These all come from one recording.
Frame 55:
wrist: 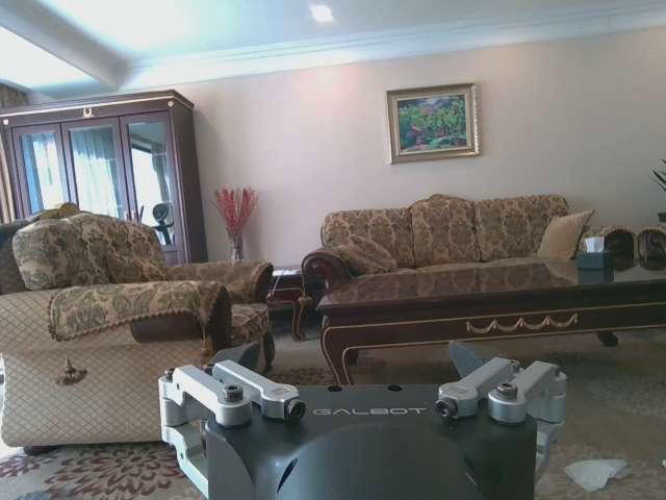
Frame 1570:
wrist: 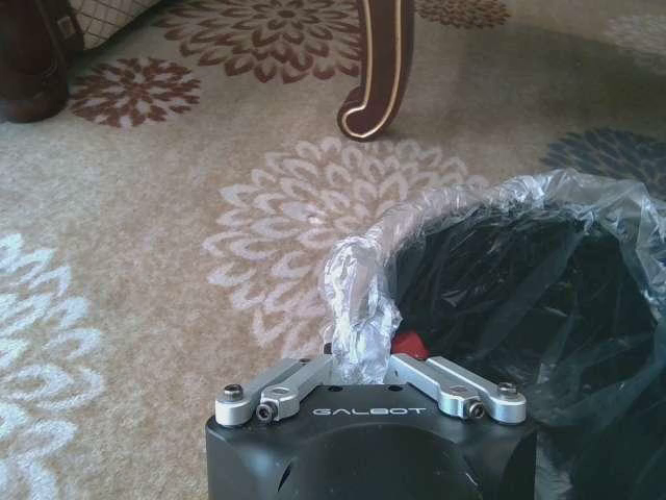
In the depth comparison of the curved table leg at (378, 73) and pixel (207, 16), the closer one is the curved table leg at (378, 73).
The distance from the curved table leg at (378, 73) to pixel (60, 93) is 1.6 feet.
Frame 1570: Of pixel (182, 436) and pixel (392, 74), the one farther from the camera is pixel (392, 74).
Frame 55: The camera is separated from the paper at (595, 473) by 4.0 feet.
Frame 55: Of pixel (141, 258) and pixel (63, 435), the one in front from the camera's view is pixel (63, 435).
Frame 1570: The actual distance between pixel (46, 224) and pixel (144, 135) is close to 0.7 feet.
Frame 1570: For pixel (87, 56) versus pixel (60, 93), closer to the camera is pixel (60, 93).
